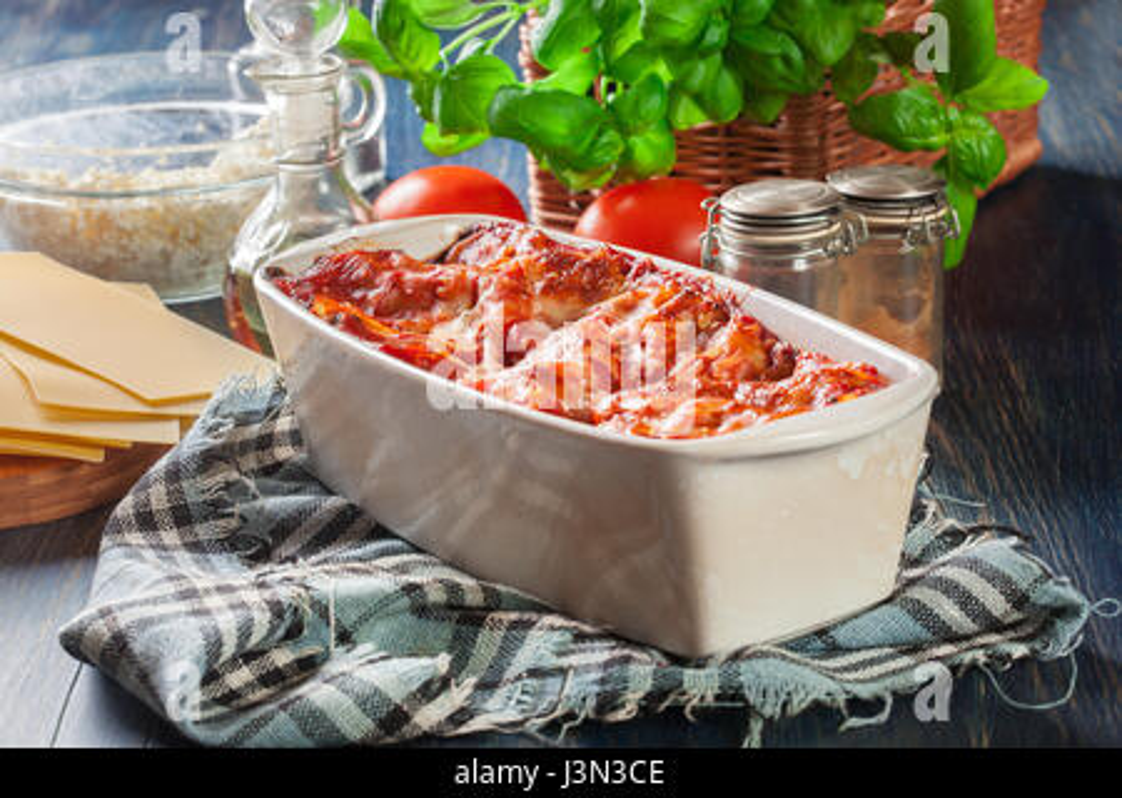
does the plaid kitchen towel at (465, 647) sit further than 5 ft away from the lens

No

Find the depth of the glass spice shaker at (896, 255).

Approximately 4.0 ft

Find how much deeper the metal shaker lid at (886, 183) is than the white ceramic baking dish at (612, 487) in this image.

Approximately 0.7 ft

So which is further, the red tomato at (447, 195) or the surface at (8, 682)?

The red tomato at (447, 195)

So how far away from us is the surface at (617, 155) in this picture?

Approximately 4.3 ft

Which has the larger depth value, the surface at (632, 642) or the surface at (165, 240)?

The surface at (165, 240)

